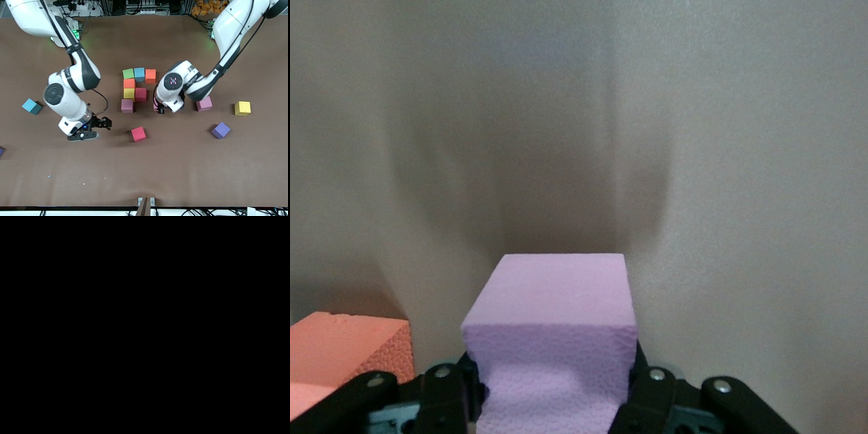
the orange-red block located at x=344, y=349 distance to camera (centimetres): 19
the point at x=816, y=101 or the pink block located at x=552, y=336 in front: pink block located at x=552, y=336
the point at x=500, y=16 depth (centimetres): 17
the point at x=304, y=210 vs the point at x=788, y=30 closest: point at x=788, y=30
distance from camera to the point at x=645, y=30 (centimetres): 16
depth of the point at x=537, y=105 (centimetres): 18
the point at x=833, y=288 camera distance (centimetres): 19
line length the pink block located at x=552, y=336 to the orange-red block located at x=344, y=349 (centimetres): 14
